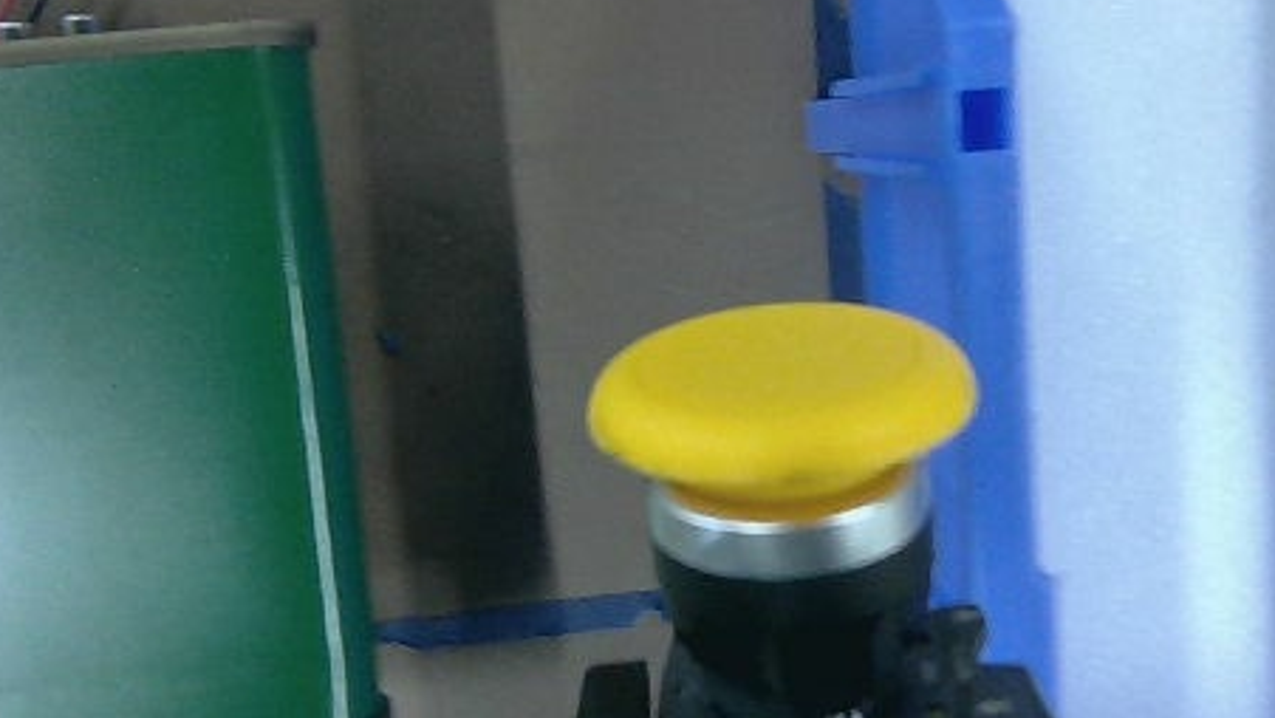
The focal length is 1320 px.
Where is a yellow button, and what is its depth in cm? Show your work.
Pixel: (770, 411)
Edges: (589, 411), (971, 411)
Size in pixels = 971 - 589 = 382 px
Physical size ~ 4.1 cm
Depth = focal length * physical size / size in pixels = 1320 * 4.1 / 382 = 14.2 cm
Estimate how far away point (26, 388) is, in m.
0.276
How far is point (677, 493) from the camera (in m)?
0.139
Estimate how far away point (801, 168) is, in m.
0.358
